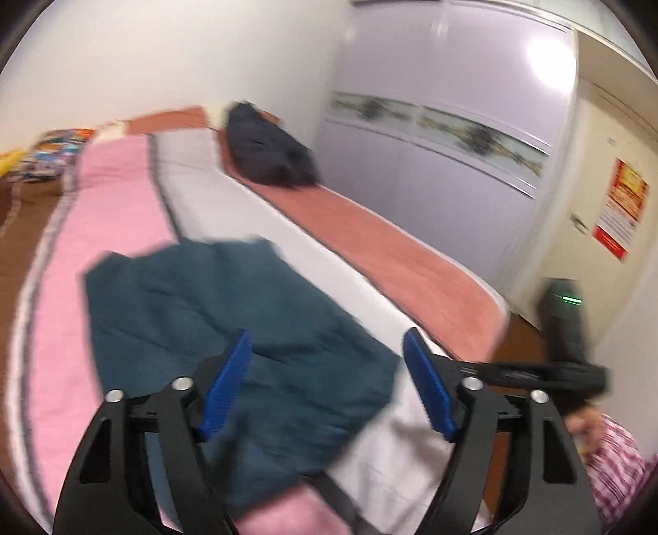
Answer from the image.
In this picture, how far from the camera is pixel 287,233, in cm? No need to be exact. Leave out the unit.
63

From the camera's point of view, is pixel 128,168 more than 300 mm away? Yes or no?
yes

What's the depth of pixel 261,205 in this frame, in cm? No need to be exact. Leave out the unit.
76

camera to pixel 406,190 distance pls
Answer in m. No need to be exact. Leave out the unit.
1.50

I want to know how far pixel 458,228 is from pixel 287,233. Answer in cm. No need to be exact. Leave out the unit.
112

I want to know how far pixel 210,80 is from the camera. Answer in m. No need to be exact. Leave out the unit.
1.10

